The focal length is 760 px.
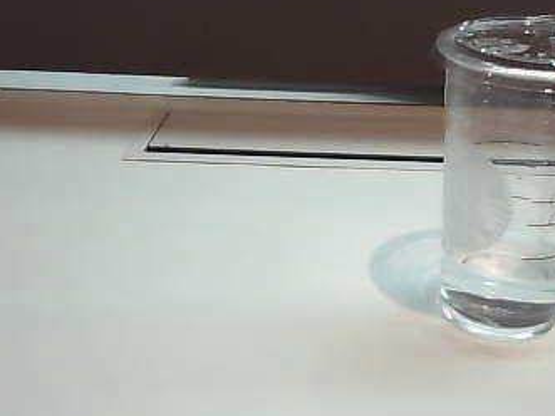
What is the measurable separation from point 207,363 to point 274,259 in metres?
0.11

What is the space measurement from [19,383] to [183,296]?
0.10 meters

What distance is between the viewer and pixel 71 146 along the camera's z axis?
0.63 m

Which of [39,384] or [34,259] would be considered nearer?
[39,384]

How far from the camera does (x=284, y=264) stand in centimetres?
46.2

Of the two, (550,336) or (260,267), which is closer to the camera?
(550,336)

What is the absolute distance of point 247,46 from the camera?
709 millimetres

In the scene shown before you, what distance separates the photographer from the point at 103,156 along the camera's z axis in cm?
61.2

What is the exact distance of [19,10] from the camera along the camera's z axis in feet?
2.37

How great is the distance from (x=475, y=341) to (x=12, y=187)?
1.135 ft

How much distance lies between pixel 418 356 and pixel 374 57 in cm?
38.5

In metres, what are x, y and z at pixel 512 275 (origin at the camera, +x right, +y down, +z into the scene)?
(0.117, 0.034, 0.371)

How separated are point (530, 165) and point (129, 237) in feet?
0.86

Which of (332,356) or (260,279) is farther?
(260,279)

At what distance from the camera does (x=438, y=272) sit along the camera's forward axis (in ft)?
1.48

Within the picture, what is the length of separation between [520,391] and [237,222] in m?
0.23

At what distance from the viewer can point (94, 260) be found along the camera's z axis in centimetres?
46.8

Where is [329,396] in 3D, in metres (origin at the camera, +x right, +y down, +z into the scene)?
(0.024, 0.088, 0.351)

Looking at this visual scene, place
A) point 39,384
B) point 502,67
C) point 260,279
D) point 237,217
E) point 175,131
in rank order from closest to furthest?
point 502,67
point 39,384
point 260,279
point 237,217
point 175,131

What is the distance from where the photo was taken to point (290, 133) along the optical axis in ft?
2.16

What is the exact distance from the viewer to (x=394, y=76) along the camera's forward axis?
0.70m

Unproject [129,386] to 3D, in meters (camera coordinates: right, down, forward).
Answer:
(-0.069, 0.084, 0.362)

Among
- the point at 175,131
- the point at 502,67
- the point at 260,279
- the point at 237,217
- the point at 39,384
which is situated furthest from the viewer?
the point at 175,131
